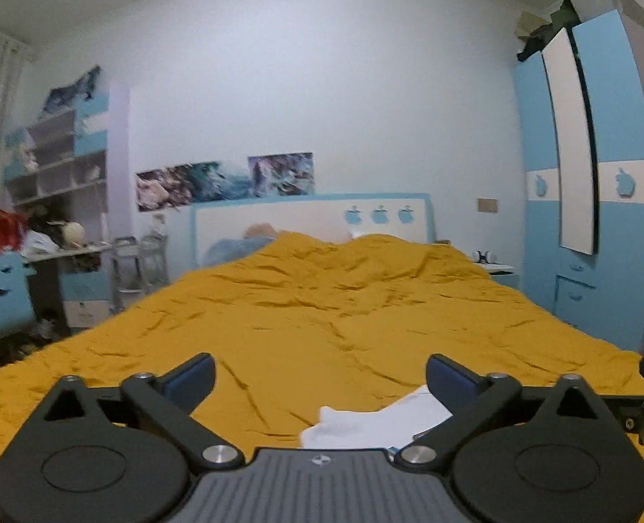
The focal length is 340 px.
(1) Estimate the extra distance from the camera to pixel (217, 238) compared with pixel (166, 325).
Solution: Roughly 44.5in.
(2) I'm checking: pixel (398, 304) further than 20in from the camera? Yes or no?
Solution: Yes.
(3) camera to pixel (161, 366) longer than camera to pixel (100, 208)? Yes or no?
Solution: No.
(4) How far does pixel (169, 320) lie from the point of view of this shot?
Solution: Roughly 41.9in.
(5) Pixel (362, 13) is how far from the camera?
Solution: Roughly 75.8in.
(6) need distance pixel (169, 320) to pixel (166, 325)
Solution: Roughly 1.5in.
